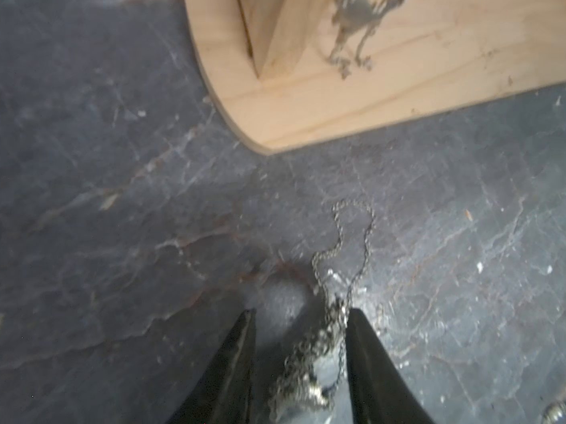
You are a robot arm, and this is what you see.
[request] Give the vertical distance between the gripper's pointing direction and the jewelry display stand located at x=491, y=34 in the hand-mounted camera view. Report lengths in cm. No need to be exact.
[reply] A correction of 9 centimetres up.
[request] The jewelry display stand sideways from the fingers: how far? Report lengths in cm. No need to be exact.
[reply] Estimate: 10 centimetres to the right.
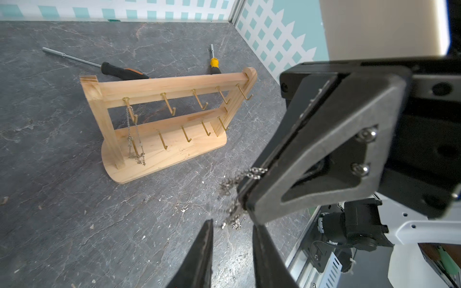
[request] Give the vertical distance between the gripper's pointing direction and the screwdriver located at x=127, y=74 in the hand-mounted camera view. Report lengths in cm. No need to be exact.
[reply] A correction of 5 centimetres up.
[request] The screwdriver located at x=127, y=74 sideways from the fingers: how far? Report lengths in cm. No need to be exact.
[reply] Estimate: 23 centimetres to the left.
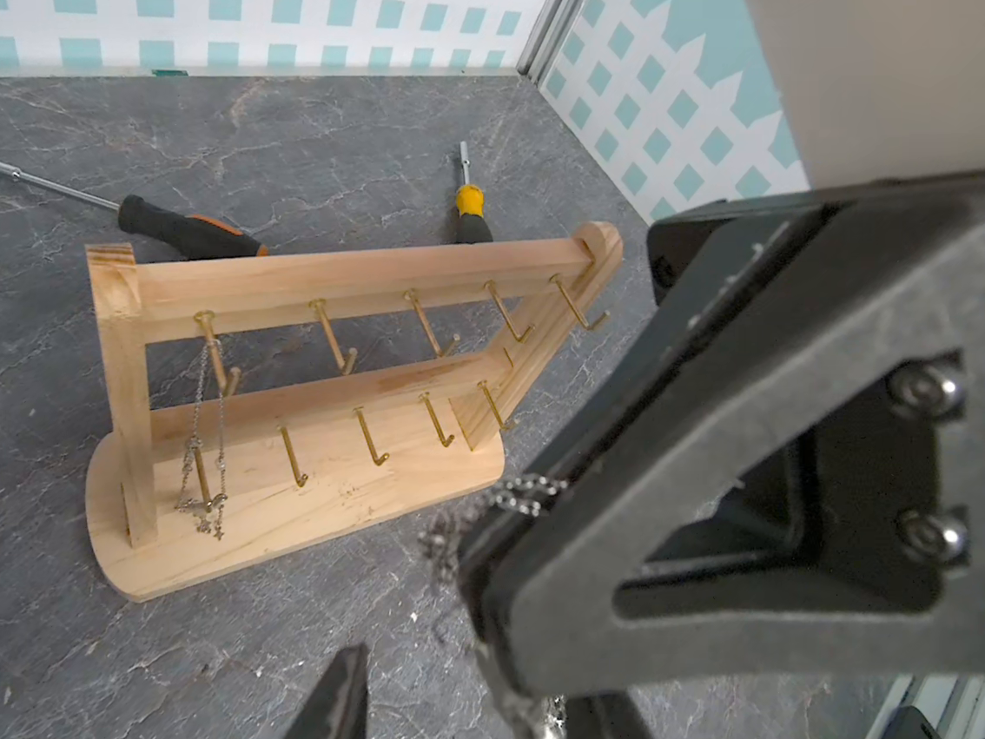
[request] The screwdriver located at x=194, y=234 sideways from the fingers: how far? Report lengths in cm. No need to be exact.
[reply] Estimate: 18 centimetres to the left.
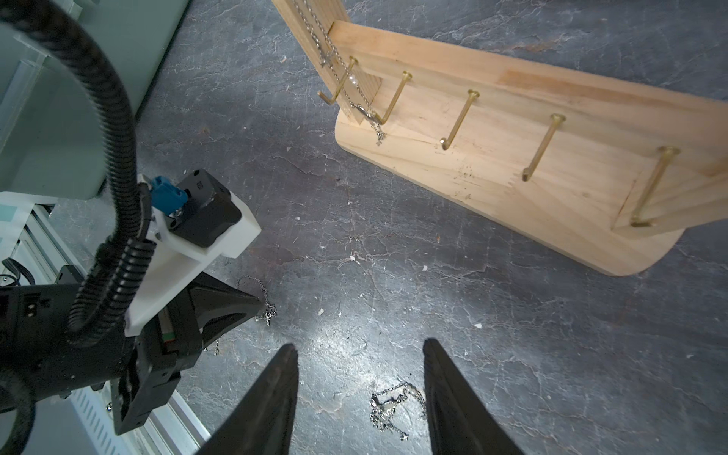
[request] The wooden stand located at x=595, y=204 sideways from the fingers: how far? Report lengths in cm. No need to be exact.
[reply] Estimate: 16 centimetres to the right.
